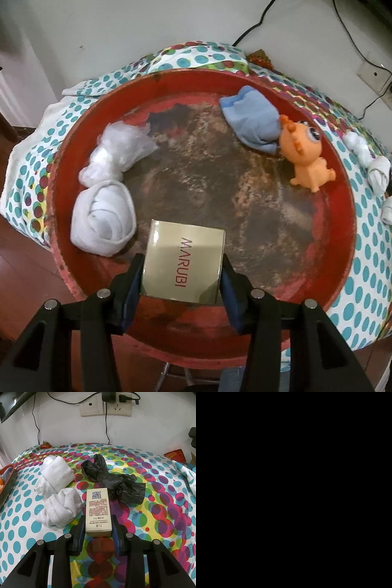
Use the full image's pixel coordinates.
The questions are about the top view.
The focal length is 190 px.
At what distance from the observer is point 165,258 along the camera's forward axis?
0.093 metres

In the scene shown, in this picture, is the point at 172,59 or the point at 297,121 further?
the point at 172,59

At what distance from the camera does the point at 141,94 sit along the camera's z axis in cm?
20.6

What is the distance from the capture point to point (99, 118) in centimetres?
17.7

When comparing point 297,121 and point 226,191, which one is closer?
point 226,191

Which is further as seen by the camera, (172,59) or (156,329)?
(172,59)

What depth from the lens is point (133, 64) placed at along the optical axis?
0.380 metres

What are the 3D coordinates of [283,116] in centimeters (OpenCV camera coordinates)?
(9.4, -8.5, 16.8)

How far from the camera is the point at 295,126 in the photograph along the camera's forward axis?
0.492 ft

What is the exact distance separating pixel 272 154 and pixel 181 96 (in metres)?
0.144

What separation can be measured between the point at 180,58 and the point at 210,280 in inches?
13.17

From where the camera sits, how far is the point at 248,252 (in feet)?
0.528

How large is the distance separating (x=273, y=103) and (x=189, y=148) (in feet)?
0.484

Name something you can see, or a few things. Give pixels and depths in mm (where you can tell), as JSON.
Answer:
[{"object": "white rolled sock", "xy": [103, 218], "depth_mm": 112}, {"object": "round red tray", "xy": [346, 211]}, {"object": "beige MARUBI box", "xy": [183, 261], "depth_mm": 94}, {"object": "blue sock", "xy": [253, 119], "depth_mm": 187}, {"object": "clear plastic bag", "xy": [120, 151]}, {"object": "orange toy", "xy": [304, 157], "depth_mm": 153}]

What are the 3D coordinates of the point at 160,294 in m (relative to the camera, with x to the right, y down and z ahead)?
(-0.018, 0.051, 0.086)

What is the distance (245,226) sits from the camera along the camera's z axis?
0.171 m

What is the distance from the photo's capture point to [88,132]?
16.9 cm

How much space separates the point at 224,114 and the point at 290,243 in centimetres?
17.2
